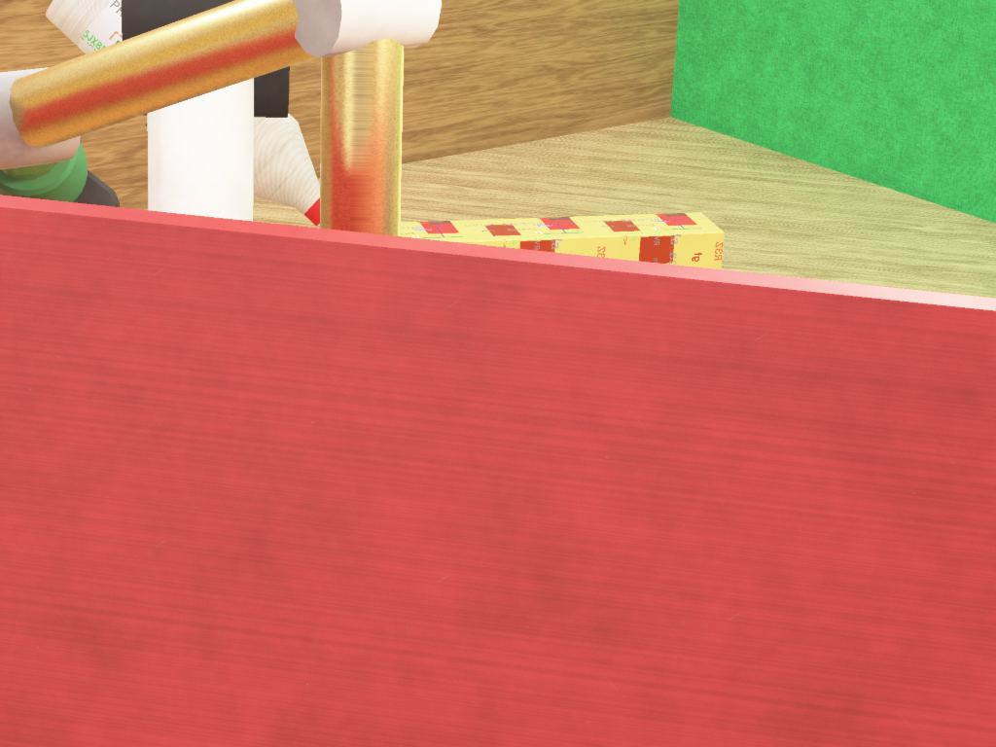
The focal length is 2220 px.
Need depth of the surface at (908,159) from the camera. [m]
5.57 meters

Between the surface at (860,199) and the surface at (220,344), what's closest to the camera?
the surface at (220,344)

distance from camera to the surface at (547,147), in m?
5.85 meters

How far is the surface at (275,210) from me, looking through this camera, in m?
5.22 meters

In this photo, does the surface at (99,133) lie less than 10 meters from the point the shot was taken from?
yes

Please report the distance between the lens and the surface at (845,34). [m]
5.65 meters

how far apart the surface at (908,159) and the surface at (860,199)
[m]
0.17 meters

